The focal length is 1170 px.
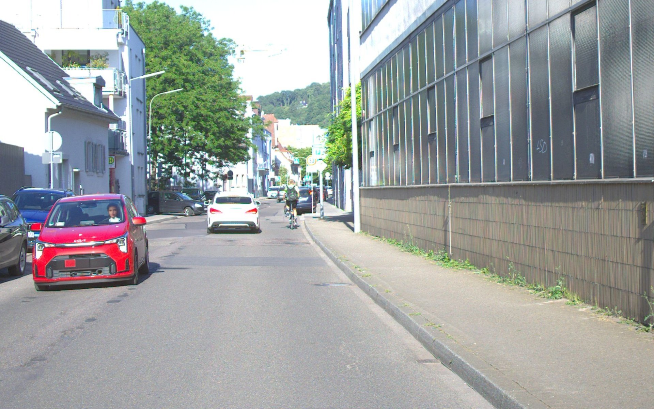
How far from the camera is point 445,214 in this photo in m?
21.5

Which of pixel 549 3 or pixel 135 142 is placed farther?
pixel 135 142

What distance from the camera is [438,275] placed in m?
18.4

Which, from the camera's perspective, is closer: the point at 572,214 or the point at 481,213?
the point at 572,214

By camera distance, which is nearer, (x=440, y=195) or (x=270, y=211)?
(x=440, y=195)

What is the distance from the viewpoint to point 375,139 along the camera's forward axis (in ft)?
111

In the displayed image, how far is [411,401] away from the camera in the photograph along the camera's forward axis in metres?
8.39

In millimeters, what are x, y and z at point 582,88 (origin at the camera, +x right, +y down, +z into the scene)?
(2874, -1245, 13025)

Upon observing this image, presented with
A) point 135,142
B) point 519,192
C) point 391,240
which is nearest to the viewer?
point 519,192

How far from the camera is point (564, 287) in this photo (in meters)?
13.5

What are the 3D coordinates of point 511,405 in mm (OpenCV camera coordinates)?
(1226, 1342, 7683)

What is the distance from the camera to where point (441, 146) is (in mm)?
22874

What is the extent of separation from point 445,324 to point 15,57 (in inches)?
1273

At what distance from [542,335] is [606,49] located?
3139 millimetres

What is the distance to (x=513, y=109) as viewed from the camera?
16.3 m

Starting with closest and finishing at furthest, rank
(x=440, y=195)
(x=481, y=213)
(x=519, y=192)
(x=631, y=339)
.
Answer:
(x=631, y=339) → (x=519, y=192) → (x=481, y=213) → (x=440, y=195)

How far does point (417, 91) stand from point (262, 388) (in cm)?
1771

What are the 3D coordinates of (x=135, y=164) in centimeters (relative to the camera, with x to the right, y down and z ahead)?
(-970, -181, 5972)

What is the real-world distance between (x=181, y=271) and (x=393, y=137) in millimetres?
10179

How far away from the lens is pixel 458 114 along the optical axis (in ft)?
69.2

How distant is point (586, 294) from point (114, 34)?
158 feet

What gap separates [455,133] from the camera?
21.0 m

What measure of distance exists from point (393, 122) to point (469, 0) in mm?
10599
